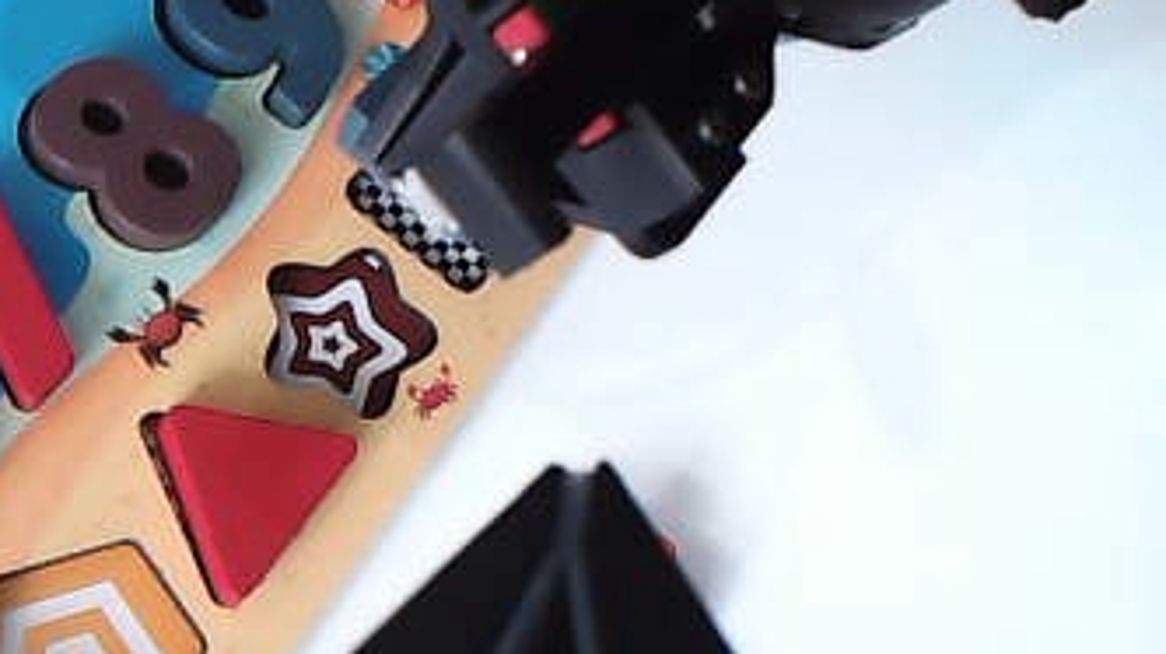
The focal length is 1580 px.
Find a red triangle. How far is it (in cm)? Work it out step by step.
Location: (250, 477)
Edges: (180, 515), (353, 438)
Size in pixels = √((353 - 180)² + (515 - 438)²) = 189 px
Real size ≈ 3.9 cm
Depth = focal length × real size / size in pixels = 1580 × 3.9 / 189 = 32.6 cm
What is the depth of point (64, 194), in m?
0.346
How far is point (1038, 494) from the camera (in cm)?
39.8
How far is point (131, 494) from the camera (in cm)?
32.9
